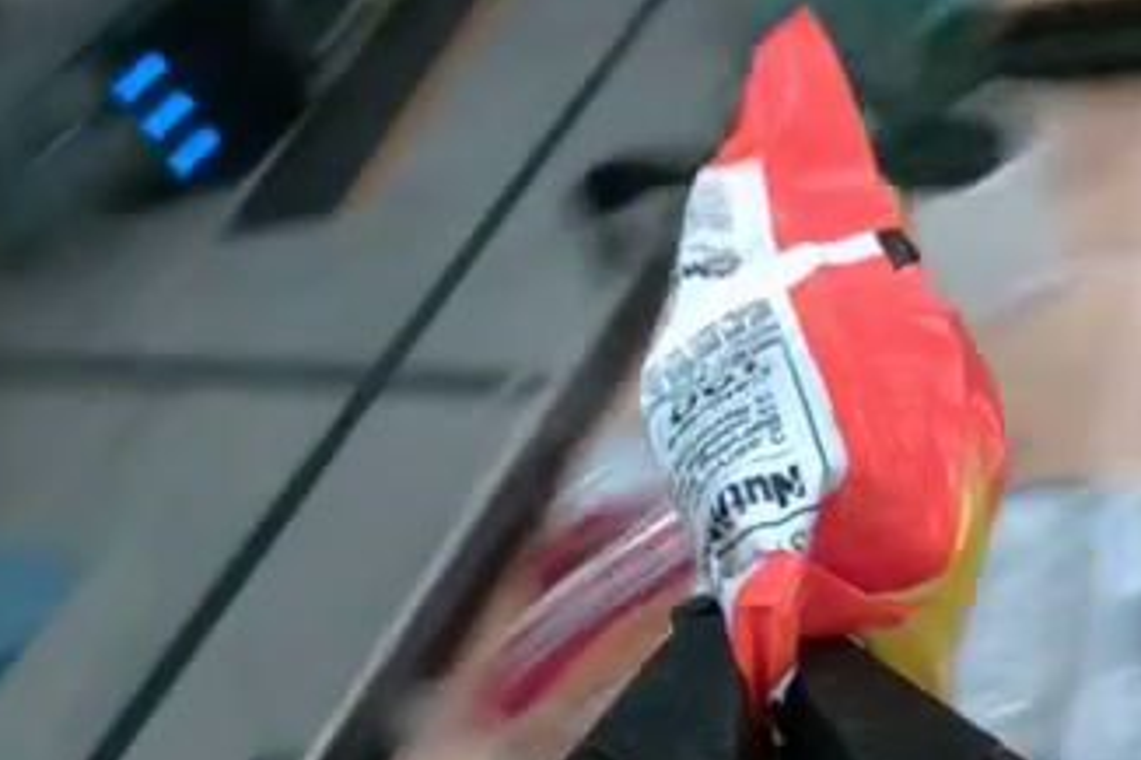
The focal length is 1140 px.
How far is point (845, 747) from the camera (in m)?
0.075
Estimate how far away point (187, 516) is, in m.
2.265
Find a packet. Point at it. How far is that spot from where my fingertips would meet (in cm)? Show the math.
Where the fingertips would meet: at (756, 660), depth: about 11.0 cm
Packet: at (817, 380), depth: about 10.1 cm
Forward = object depth - fingertip depth = 10.1 - 11.0 = -0.9 cm
Right of the fingertips: about 0.5 cm
Down from the fingertips: about -2.6 cm
Total distance = sqrt(forward^2 + right^2 + down^2) = sqrt((-0.9)^2 + 0.5^2 + (-2.6)^2) = 2.8 cm
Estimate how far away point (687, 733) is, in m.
0.077
